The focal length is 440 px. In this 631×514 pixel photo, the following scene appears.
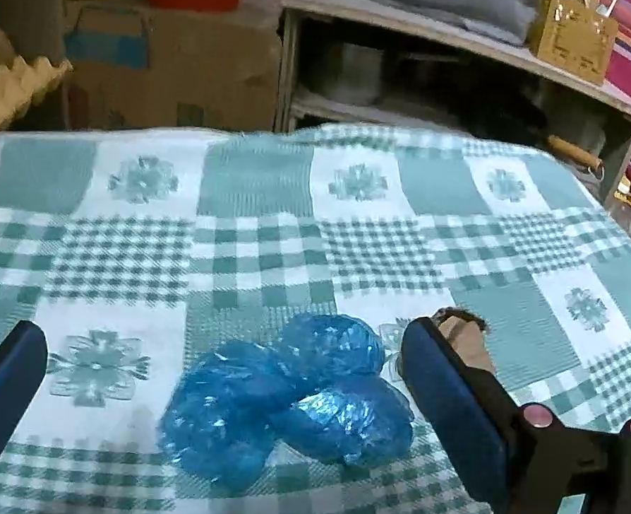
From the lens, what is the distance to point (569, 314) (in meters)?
0.273

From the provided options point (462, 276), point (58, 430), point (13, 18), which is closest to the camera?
point (58, 430)

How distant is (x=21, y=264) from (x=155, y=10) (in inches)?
20.17

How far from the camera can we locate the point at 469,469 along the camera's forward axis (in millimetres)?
80

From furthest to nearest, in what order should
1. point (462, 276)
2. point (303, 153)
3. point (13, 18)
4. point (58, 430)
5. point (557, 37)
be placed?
point (557, 37) → point (13, 18) → point (303, 153) → point (462, 276) → point (58, 430)

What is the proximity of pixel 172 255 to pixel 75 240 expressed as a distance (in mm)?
61

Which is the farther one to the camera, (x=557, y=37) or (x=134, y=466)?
(x=557, y=37)

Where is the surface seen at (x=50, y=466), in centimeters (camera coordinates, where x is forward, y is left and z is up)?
(13.8, 10.0, -8.9)

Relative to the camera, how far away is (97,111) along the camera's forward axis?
62.3 cm

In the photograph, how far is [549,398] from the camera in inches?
8.53

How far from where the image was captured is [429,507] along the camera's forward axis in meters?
0.163

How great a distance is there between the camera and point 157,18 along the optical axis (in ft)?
1.764

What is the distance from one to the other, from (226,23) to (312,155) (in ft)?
1.110

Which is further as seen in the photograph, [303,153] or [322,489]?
[303,153]

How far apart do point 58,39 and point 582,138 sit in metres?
1.019

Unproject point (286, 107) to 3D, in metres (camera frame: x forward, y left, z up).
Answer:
(0.747, 0.046, 0.264)

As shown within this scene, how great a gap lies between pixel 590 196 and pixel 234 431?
1.495ft

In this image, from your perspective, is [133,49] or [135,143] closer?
[135,143]

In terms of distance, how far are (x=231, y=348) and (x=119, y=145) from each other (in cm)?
21.2

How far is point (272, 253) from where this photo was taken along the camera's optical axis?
261 millimetres

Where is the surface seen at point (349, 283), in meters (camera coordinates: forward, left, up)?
(0.254, -0.020, -0.015)

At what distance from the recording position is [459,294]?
0.883ft

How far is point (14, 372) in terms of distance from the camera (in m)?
0.078
